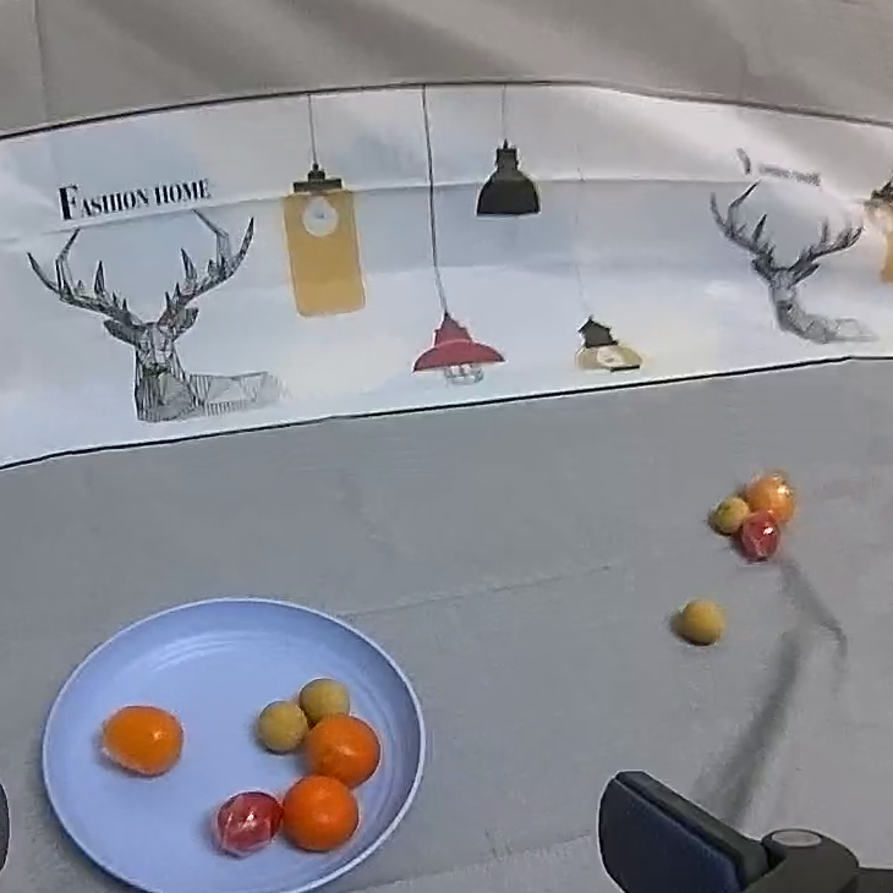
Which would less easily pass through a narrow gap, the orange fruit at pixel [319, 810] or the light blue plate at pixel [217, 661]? The light blue plate
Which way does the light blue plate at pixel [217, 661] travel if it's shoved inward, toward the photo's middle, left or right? Right
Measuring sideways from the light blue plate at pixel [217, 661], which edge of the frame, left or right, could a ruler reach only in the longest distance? Right
